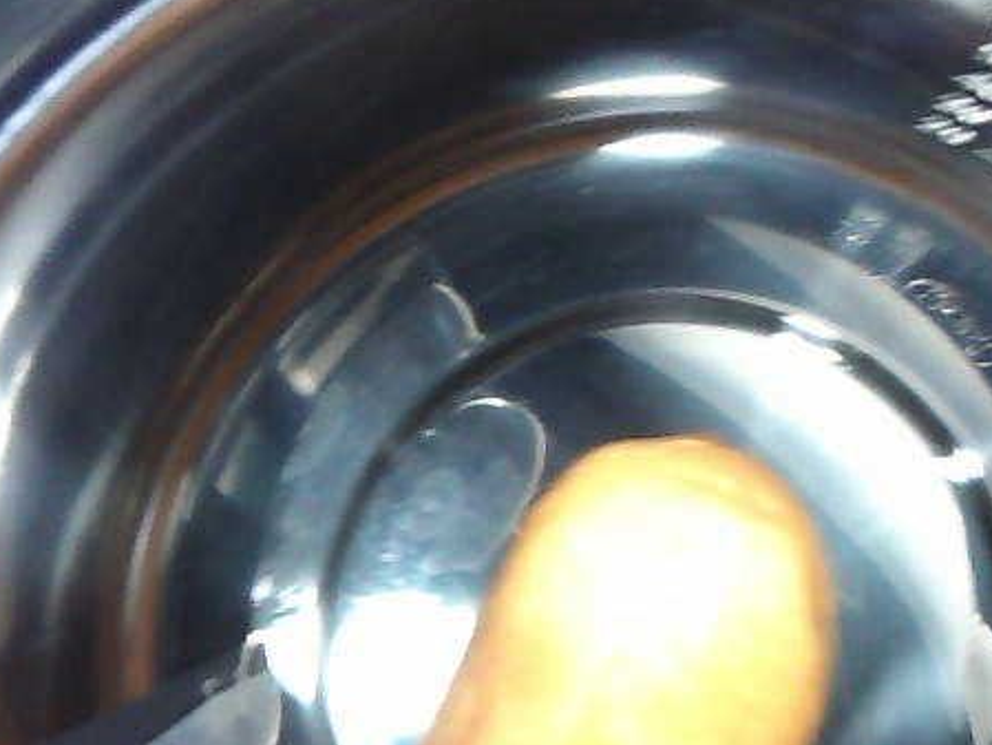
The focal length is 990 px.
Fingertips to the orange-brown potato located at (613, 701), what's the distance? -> 0.7 cm away.
